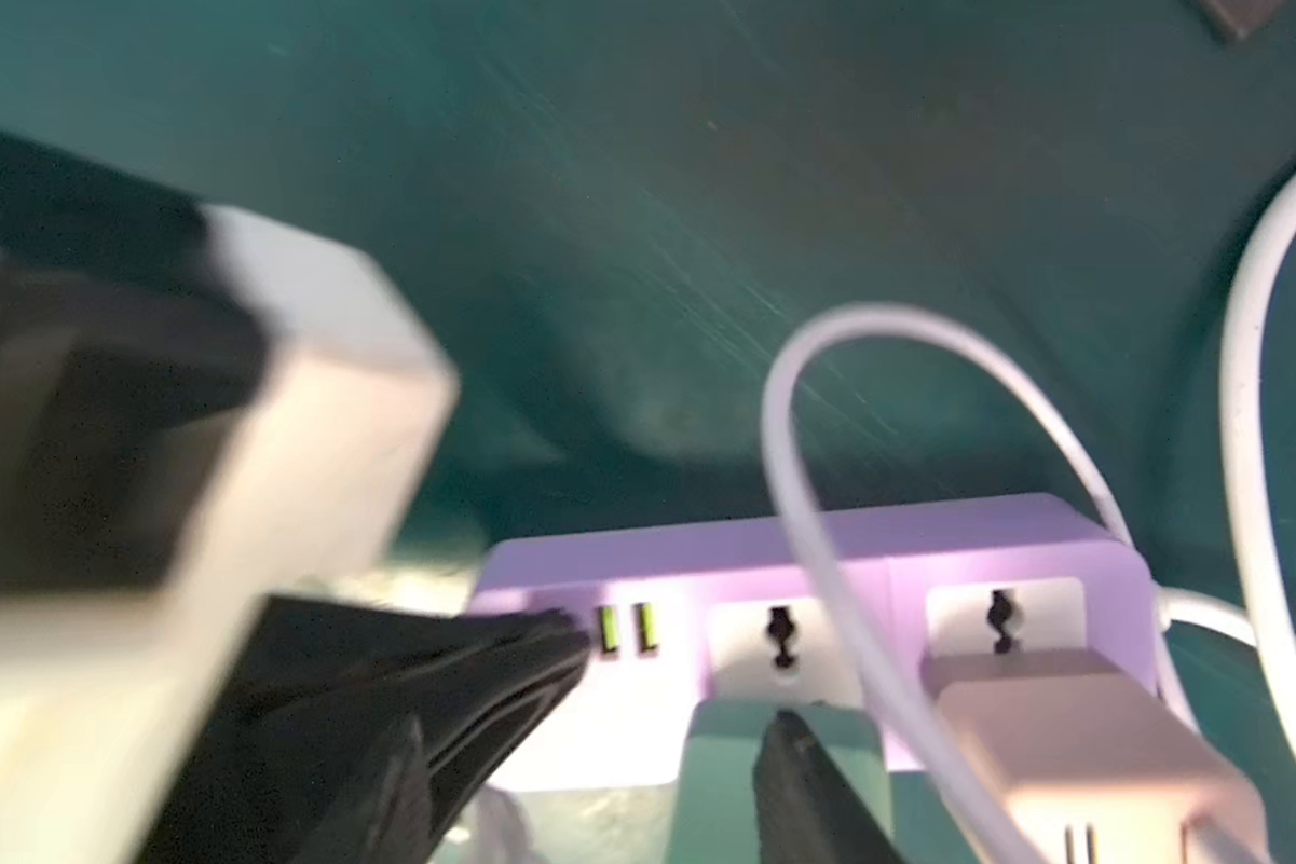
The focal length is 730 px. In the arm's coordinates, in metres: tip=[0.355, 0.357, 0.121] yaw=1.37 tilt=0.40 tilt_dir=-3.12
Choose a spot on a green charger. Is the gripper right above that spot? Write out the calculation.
Green charger: at (722, 756)
Going straight down, the gripper lands at: (637, 522)
Gap right in the image ≈ 0.018 m
Gap up in the image ≈ -0.026 m
Image right, in the arm's axes = (cos(yaw), sin(yaw)) = (cos(1.37), sin(1.37)) = (0.199, 0.980)
Image up, in the arm's axes = (-sin(yaw), cos(yaw)) = (-0.980, 0.199)
Move = gap right × image right + gap up × image up = 0.018 × (0.199, 0.980) + (-0.026) × (-0.980, 0.199) = (0.029, 0.012) m
Goal = tip + move = (0.355, 0.357) + (0.029, 0.012) = (0.384, 0.369) m
Length of the move = √(0.029² + 0.012²) = 0.031 m
Lined up (within 0.02 m)? 0.031 ≥ 0.02, so no
